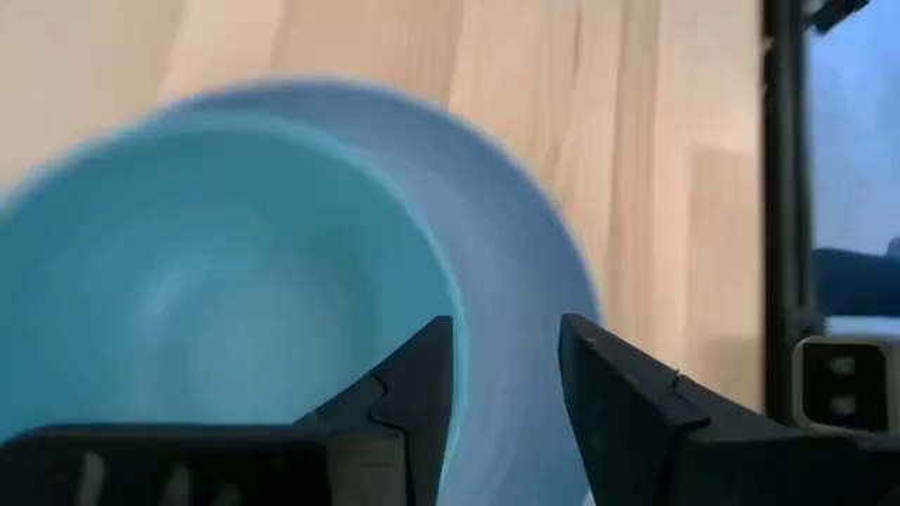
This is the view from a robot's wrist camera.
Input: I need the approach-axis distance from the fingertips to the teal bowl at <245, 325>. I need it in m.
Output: 0.081 m
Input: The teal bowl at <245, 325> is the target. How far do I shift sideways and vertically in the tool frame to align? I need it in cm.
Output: Left by 10.3 cm, down by 4.1 cm
